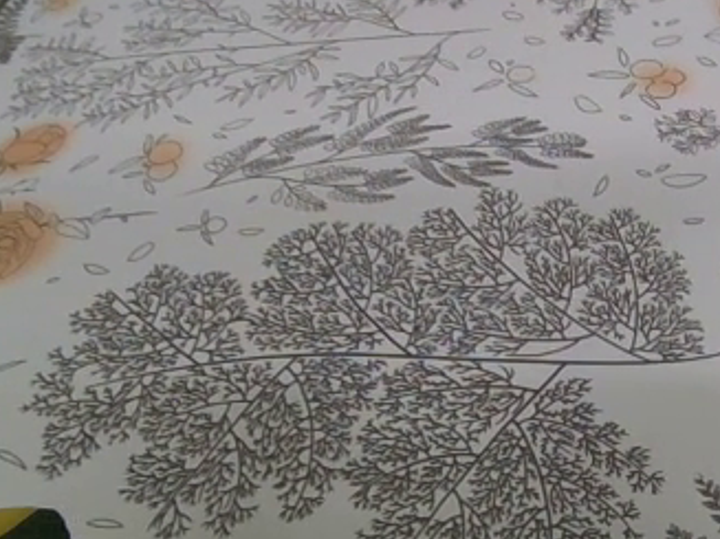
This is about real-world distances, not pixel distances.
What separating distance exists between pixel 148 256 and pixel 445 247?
0.080 meters

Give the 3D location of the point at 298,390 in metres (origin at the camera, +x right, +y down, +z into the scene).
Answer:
(-0.013, 0.027, 0.200)

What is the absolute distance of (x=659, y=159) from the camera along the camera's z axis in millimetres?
219

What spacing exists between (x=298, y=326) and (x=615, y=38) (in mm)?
132

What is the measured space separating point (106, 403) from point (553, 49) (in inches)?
6.29

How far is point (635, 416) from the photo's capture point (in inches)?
6.95

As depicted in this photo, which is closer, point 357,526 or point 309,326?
point 357,526

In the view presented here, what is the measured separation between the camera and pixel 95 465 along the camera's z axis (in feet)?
0.655

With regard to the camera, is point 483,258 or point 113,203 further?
point 113,203

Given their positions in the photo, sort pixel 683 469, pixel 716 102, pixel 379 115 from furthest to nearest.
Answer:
1. pixel 379 115
2. pixel 716 102
3. pixel 683 469

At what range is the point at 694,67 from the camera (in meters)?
0.238

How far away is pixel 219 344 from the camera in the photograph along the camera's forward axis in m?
0.213

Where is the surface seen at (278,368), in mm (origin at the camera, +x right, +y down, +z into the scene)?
(-18, 23, 205)

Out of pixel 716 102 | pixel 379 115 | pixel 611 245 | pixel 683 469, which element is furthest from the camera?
pixel 379 115

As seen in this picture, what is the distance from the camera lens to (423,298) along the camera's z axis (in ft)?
0.682

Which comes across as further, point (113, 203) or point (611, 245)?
point (113, 203)

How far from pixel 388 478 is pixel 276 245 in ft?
0.244

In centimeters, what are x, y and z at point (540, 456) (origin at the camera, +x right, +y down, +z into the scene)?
(3.7, 3.9, 17.6)

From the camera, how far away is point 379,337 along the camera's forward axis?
0.204 meters

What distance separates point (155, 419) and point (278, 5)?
0.159m

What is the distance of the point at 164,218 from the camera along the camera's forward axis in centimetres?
24.4

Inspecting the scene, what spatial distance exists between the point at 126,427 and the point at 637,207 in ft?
0.435

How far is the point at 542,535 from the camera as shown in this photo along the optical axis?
0.544ft
